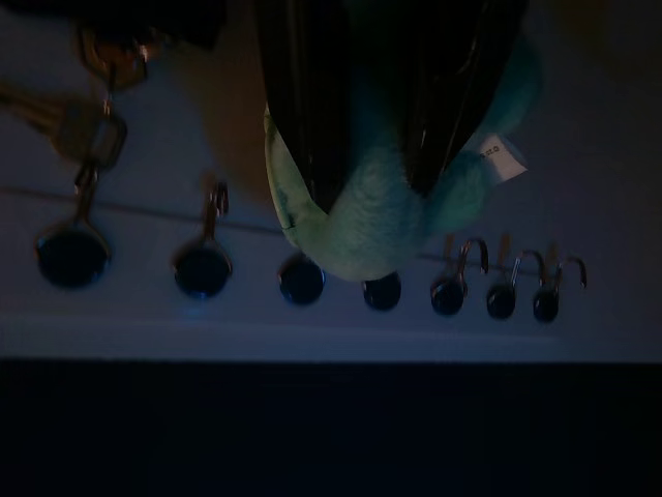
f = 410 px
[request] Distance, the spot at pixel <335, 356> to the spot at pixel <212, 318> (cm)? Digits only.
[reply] 6.3
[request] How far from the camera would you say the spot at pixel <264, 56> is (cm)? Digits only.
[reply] 7.1
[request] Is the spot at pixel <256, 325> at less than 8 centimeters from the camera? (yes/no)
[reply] No
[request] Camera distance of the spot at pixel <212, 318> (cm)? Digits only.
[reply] 17.0
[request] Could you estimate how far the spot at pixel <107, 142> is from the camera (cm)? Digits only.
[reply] 14.1
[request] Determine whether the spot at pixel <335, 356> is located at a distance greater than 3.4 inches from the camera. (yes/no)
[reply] Yes
